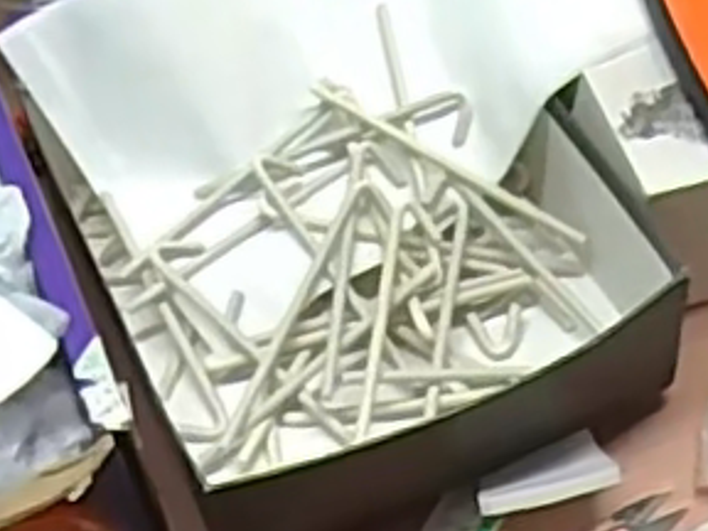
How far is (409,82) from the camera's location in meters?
0.797

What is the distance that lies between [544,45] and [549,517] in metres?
0.268

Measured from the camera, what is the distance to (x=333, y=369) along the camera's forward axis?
0.710 meters

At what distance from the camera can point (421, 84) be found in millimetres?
795

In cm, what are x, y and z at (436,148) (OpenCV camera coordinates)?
(4.6, -6.5, 77.2)

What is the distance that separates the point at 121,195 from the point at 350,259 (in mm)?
139

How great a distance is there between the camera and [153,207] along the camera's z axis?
78.8 centimetres

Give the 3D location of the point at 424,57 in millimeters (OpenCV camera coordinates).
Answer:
(41, -118, 798)

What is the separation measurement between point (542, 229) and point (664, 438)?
0.141 m

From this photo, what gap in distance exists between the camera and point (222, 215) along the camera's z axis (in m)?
0.771

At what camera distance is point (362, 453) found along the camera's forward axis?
0.681 meters

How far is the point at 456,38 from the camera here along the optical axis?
31.28 inches

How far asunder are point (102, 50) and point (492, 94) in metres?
0.215

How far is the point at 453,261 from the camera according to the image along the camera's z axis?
0.744 m

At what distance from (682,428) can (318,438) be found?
194 millimetres

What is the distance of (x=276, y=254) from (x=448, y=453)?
14.9cm

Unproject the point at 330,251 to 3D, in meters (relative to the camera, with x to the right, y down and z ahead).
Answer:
(-0.012, -0.007, 0.745)

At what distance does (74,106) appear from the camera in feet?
2.557
